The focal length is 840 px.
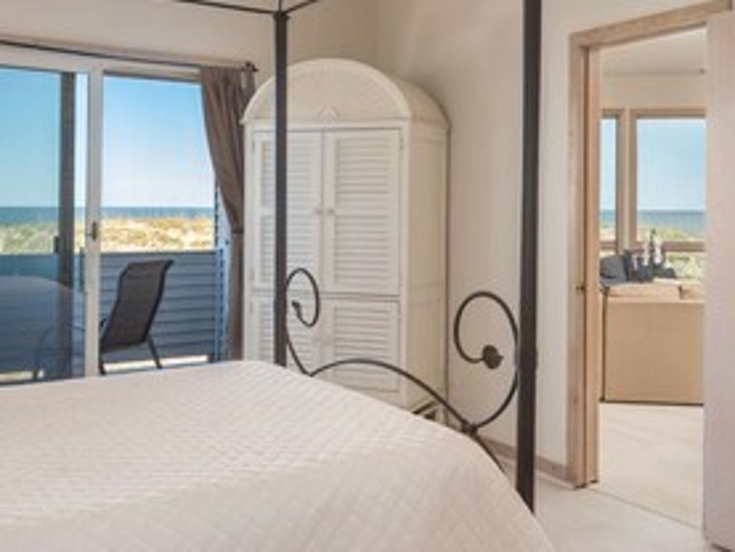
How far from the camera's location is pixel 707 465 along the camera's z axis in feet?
10.1

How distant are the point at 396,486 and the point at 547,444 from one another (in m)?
2.22

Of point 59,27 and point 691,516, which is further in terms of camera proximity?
point 59,27

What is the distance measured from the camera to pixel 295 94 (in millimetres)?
4430

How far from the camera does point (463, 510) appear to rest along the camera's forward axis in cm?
199

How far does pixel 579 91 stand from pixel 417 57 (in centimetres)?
141

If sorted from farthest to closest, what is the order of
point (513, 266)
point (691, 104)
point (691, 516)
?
1. point (691, 104)
2. point (513, 266)
3. point (691, 516)

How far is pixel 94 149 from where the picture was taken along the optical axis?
451 centimetres

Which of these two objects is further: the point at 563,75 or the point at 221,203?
the point at 221,203

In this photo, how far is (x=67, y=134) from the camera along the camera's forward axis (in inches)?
176

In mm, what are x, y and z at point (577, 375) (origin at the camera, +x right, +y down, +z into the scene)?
(959, 445, 3783)

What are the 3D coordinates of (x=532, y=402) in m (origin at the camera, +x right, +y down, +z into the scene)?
(0.46, 0.34, 2.33)

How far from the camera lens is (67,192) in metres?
4.49

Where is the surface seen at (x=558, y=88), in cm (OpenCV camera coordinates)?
(89, -87, 376)

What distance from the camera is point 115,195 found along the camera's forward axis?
15.1ft

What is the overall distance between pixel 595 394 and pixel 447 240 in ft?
3.98

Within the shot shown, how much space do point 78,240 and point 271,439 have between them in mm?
2821

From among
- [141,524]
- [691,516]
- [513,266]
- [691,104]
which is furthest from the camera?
[691,104]

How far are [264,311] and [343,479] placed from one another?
2.80 meters

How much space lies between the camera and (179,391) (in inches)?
103

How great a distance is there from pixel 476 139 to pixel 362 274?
0.93m

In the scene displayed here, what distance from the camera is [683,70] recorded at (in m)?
6.68

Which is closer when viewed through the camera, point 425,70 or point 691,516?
point 691,516
